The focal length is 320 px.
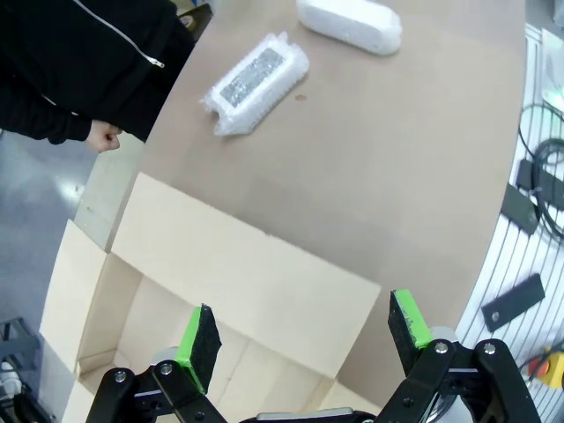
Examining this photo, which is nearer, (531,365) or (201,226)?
(201,226)

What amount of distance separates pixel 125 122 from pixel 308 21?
0.482m

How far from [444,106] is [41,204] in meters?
2.330

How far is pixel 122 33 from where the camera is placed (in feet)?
1.588

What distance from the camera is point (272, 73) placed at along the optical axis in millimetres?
448

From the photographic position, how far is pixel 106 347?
47.6 cm

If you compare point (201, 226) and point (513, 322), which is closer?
point (201, 226)

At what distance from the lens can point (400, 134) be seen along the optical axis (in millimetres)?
451

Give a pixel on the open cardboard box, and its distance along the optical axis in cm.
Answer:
(247, 273), 36.3 cm

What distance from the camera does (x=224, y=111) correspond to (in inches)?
18.05

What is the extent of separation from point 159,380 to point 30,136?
683mm

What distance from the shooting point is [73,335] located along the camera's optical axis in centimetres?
41.3

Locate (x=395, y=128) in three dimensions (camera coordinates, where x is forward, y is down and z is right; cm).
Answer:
(45.3, -13.2, 17.3)

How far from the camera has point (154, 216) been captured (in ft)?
1.295

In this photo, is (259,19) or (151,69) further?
(151,69)

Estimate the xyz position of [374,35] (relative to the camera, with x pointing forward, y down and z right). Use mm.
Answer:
(417, -271, 141)

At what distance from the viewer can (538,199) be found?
1.622 feet

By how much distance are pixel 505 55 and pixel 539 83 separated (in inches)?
9.26
